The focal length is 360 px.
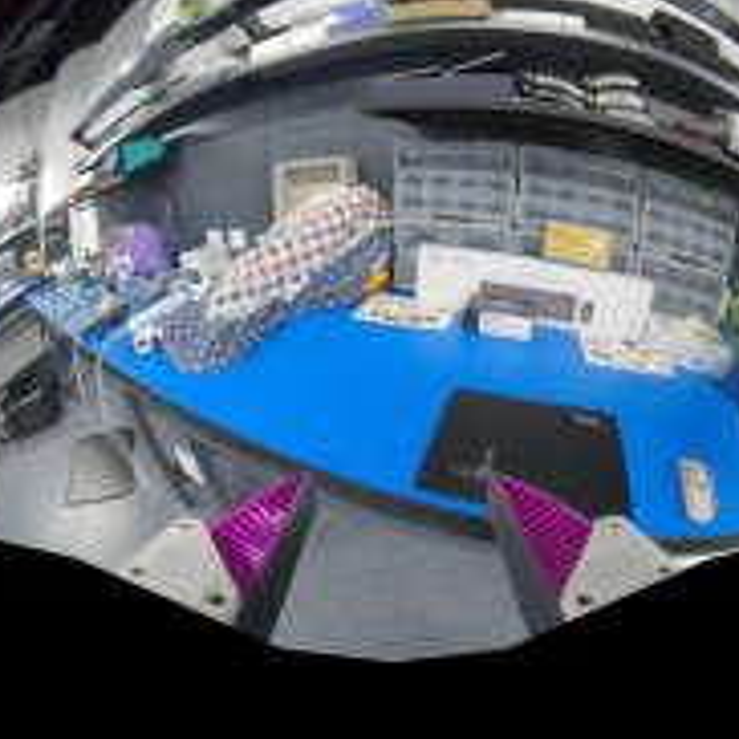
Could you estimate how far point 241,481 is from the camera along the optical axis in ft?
4.51

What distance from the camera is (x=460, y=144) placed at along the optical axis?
0.64 meters

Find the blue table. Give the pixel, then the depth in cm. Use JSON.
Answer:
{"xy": [326, 395], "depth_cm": 53.6}

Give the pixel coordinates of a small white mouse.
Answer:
(696, 489)

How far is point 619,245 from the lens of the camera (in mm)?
594

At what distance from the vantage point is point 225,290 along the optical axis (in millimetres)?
732

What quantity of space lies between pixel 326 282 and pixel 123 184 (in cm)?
194.7

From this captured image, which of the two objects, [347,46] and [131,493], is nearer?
[347,46]

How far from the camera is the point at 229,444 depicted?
487 mm

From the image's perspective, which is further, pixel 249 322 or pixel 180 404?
pixel 249 322

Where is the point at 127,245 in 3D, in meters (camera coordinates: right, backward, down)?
(-1.128, -1.272, -0.533)

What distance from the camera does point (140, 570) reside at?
70 millimetres

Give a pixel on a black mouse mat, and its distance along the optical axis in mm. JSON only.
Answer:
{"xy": [533, 444], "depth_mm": 412}

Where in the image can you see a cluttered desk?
[42, 314]

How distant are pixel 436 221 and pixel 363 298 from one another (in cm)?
26.1

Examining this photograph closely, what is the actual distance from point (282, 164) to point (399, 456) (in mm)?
958

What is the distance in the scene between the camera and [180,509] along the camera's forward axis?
51.93 inches

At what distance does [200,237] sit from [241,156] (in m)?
0.45

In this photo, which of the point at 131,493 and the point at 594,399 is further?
the point at 131,493

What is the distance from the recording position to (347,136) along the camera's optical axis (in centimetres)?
89.3

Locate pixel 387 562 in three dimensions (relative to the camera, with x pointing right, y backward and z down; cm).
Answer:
(5.2, -109.9, 67.1)
